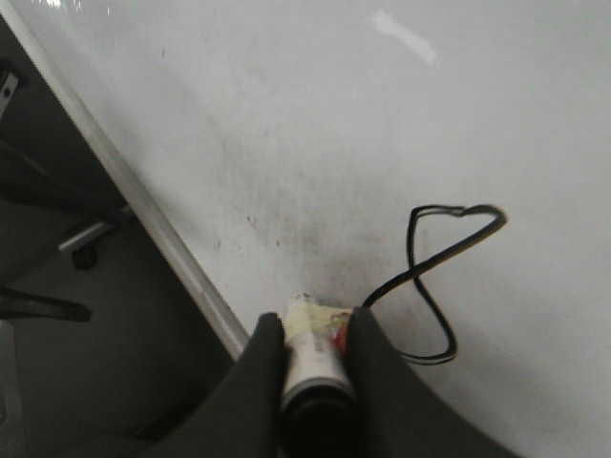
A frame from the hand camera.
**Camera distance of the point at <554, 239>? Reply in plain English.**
From the lens, the point at <554, 239> is about 0.177 meters away.

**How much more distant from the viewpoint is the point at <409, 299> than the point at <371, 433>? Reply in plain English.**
Compared with the point at <371, 433>, the point at <409, 299> is farther from the lens by 0.146 meters.

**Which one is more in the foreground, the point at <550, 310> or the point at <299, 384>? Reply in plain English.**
When the point at <550, 310> and the point at <299, 384> are compared by distance to the camera, the closer is the point at <299, 384>.

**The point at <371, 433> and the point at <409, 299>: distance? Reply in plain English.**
Taking depth into account, the point at <371, 433> and the point at <409, 299> are 0.150 meters apart.

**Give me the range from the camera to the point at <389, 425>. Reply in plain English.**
The point at <389, 425> appears at a camera distance of 0.066 meters.

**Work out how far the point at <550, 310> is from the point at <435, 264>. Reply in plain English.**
The point at <550, 310> and the point at <435, 264> are 0.046 meters apart.

